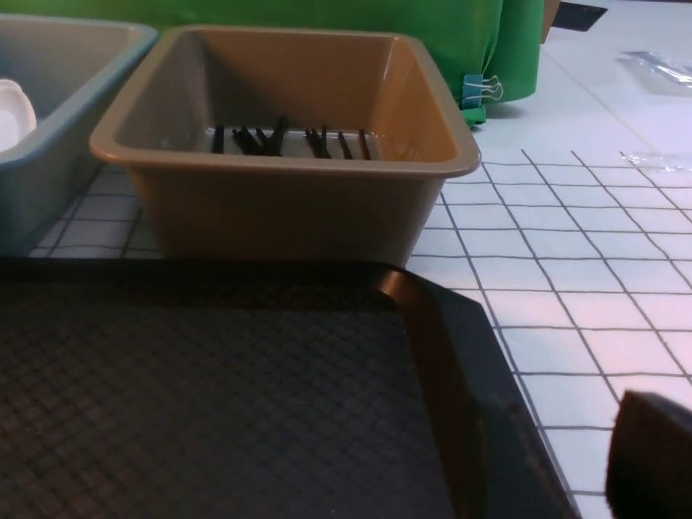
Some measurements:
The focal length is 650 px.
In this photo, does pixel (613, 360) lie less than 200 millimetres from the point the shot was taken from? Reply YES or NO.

NO

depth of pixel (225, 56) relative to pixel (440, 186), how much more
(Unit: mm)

212

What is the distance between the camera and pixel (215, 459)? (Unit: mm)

293

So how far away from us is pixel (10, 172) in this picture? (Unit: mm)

366

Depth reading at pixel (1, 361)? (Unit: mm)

339

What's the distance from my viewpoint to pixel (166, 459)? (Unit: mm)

291

